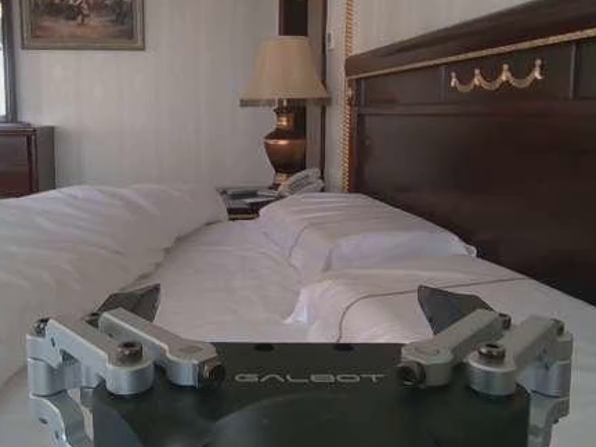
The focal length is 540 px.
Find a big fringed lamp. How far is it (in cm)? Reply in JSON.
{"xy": [285, 83], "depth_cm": 241.4}
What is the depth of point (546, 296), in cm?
85.6
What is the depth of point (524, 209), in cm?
111.2
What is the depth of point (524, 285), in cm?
90.1
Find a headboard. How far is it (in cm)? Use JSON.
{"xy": [542, 126], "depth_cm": 104.7}
